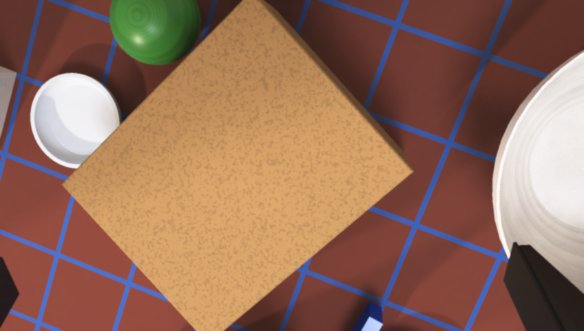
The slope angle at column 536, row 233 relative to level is 54 degrees.
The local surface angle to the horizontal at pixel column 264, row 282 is 0 degrees.
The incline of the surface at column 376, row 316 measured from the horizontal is 89 degrees.
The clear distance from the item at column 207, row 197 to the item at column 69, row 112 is 0.7 centimetres.
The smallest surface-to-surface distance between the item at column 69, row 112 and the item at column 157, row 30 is 3.3 centimetres.
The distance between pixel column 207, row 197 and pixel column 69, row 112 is 14.1 centimetres.
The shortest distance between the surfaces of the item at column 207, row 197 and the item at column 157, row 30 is 1.4 centimetres.
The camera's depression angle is 78 degrees.
